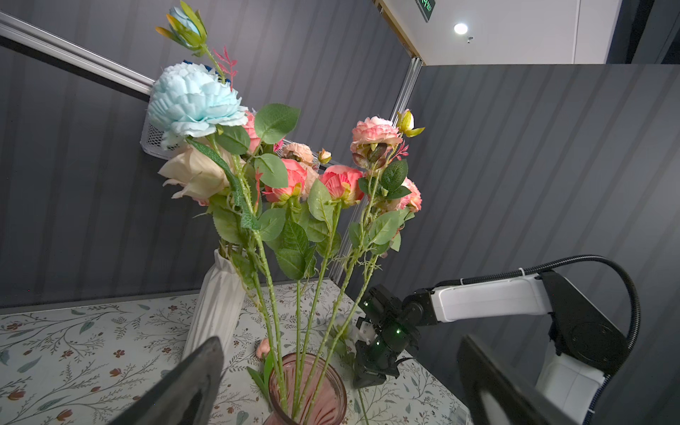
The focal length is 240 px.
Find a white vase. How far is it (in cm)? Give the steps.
Position in the image: (217, 305)
Endpoints: (196, 304), (239, 315)
Size in pixels = sqrt((239 - 196)^2 + (315 - 304)^2) = 44 px
Real size ≈ 7.9 cm
Distance from the camera = focal length * real size / size in pixels = 240 * 7.9 / 44 = 43.1 cm
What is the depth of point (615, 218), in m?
0.567
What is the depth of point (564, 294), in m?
0.354
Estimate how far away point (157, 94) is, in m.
0.186
